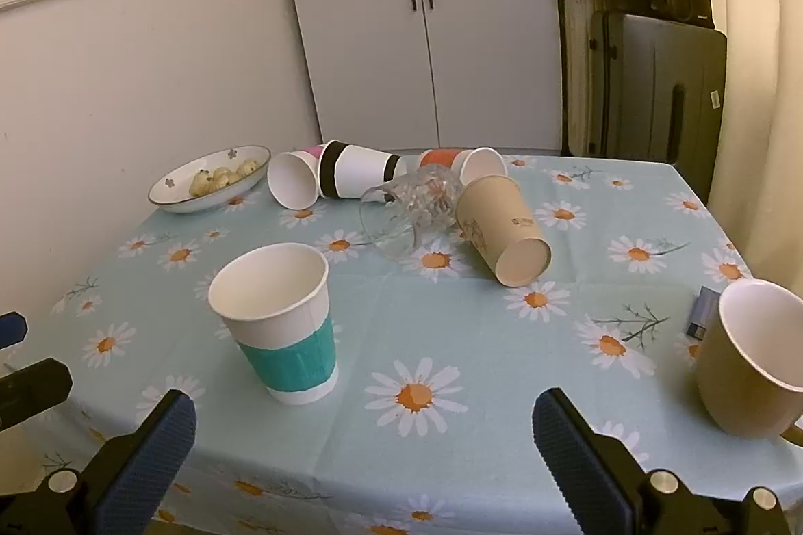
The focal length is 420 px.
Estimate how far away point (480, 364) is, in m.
0.281
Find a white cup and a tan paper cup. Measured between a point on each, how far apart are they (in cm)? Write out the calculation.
White cup: at (269, 295), depth: about 27.2 cm
Tan paper cup: at (497, 222), depth: about 32.6 cm
Difference in the image plane: about 18.0 cm
Depth difference = 32.6 - 27.2 = 5.4 cm
Straight-line distance = sqrt(difference in the image plane^2 + depth difference^2) = sqrt(18.0^2 + 5.4^2) = 18.8 cm
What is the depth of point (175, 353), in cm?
34.1
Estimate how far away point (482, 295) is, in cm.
33.8
